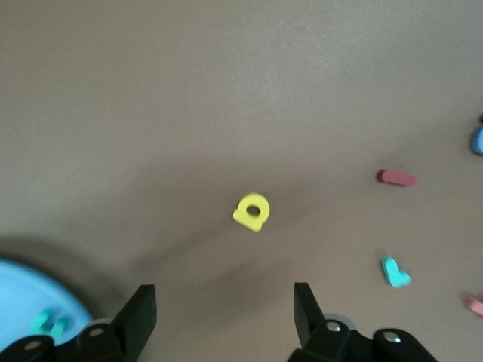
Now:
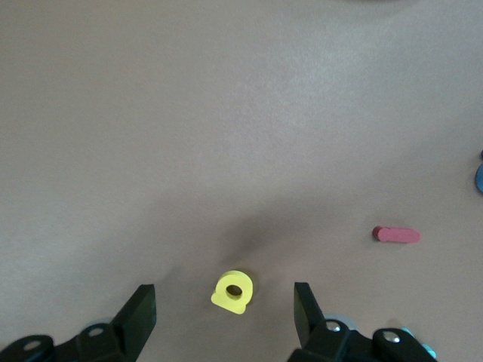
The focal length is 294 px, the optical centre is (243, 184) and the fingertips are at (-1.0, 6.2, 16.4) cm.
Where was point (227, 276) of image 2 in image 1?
[247, 197]
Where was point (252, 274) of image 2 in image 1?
[269, 198]
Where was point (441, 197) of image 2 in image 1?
[440, 150]
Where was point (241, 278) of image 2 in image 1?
[259, 199]
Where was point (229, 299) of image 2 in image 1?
[249, 217]
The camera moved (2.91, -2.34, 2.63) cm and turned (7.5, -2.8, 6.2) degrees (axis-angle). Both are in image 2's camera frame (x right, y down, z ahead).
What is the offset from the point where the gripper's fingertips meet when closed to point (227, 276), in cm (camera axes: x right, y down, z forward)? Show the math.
Same point in image 1: (247, 197)
Lens distortion: small
Corrected for the turn = (247, 197) rotated by (-7.5, 2.8, -6.2) degrees = (265, 235)
Shift in y = 235 - 276 = -41 px
Pixels from centre = 235 - 184 = 51 px
Depth = (focal length * move down - pixels from centre * move ahead) / shift = (294 * (-2.34) - 51 * 2.63) / (-41) = (-687.96 - 134.13) / (-41) = -822.09 / (-41) = 20.1 cm
Right of the camera = (x - centre x) * depth / focal length = (227 - 243) * 20.1 / 294 = -1.1 cm
Down from the camera = (y - centre y) * depth / focal length = (276 - 184) * 20.1 / 294 = 6.3 cm
Offset = (right, down, depth) - fingertips = (-1.1, 6.3, 20.1) - (-1.0, 6.2, 16.4) = (-0.1, 0.1, 3.7) cm
Is that point where the fingertips would close? no
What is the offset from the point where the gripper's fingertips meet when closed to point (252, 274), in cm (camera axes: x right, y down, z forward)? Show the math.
Same point in image 1: (269, 198)
Lens distortion: small
Corrected for the turn = (269, 198) rotated by (-7.5, 2.8, -6.2) degrees = (288, 233)
Shift in y = 233 - 274 = -41 px
Pixels from centre = 233 - 184 = 49 px
Depth = (focal length * move down - pixels from centre * move ahead) / shift = (294 * (-2.34) - 49 * 2.63) / (-41) = (-687.96 - 128.87) / (-41) = -816.83 / (-41) = 19.9 cm
Right of the camera = (x - centre x) * depth / focal length = (252 - 243) * 19.9 / 294 = 0.6 cm
Down from the camera = (y - centre y) * depth / focal length = (274 - 184) * 19.9 / 294 = 6.1 cm
Offset = (right, down, depth) - fingertips = (0.6, 6.1, 19.9) - (-1.0, 6.2, 16.4) = (1.6, -0.1, 3.5) cm
Is that point where the fingertips would close? no
